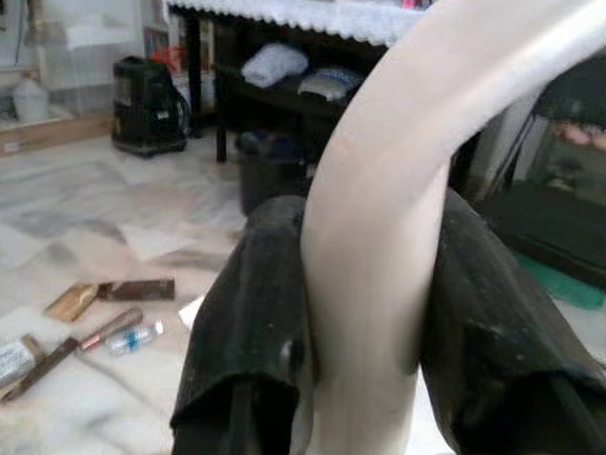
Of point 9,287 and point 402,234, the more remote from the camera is point 9,287.
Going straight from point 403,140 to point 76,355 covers 1.129 m.
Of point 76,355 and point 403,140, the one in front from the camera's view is point 403,140.
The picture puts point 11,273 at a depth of 1.230 m.
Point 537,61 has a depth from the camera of 0.077 m.
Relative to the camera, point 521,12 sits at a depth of 0.077 m.
